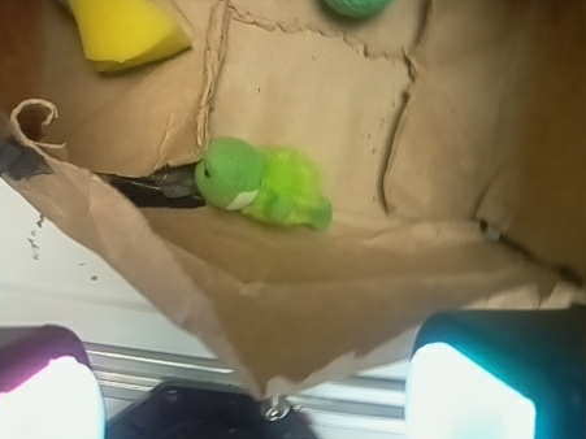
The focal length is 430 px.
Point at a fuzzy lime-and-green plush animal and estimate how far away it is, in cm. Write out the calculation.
Location: (269, 183)
Edges: (195, 170), (323, 193)
Apparent size = sqrt((323 - 195)^2 + (193 - 170)^2) = 130 px
Actual size: about 6.4 cm
Depth = focal length * actual size / apparent size = 430 * 6.4 / 130 = 21.2 cm
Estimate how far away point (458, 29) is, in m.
0.219
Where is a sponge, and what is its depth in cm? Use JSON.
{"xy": [125, 33], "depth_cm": 19.5}
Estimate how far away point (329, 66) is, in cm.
22.9
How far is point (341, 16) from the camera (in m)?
0.223
